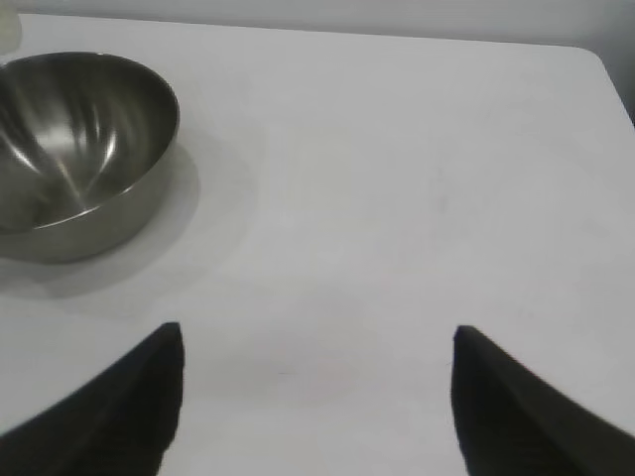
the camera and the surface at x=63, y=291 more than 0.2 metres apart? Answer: yes
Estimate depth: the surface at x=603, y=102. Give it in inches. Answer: The estimated depth of the surface at x=603, y=102 from the camera is 21.9 inches.
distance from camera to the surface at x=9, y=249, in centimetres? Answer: Relative to the camera, the surface at x=9, y=249 sits at a depth of 35.0 centimetres.
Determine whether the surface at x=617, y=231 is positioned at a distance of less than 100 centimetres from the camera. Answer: yes
